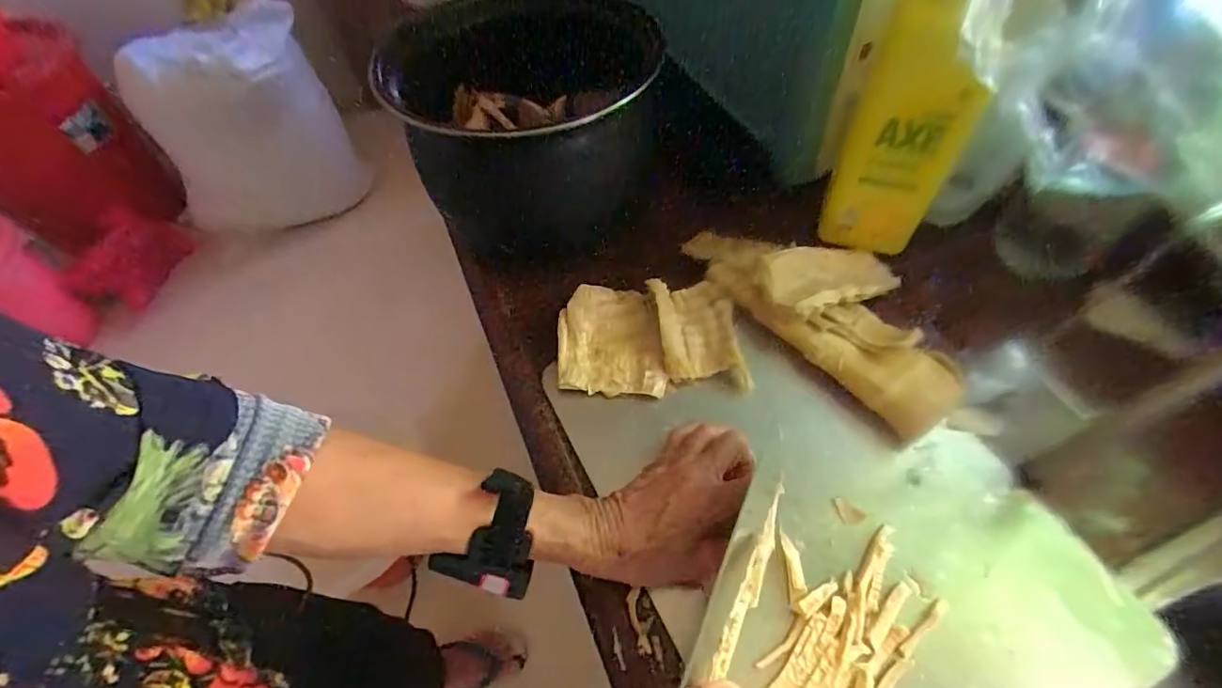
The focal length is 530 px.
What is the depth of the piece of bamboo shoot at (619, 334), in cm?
46.5
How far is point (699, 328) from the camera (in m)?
0.45
